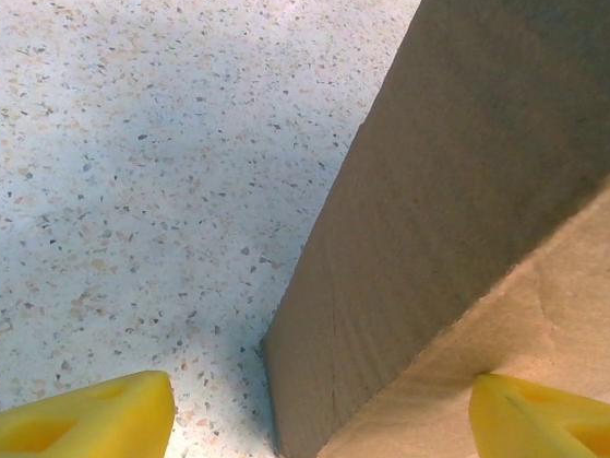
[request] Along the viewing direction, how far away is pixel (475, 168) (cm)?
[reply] approx. 6.4 centimetres
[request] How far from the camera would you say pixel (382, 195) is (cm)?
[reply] approx. 8.8 centimetres
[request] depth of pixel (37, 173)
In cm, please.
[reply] approx. 16.8 centimetres
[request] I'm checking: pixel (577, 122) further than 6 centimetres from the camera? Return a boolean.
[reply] false
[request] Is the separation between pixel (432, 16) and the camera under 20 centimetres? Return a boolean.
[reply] true
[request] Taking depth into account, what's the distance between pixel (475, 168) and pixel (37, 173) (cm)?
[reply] approx. 16.8 centimetres
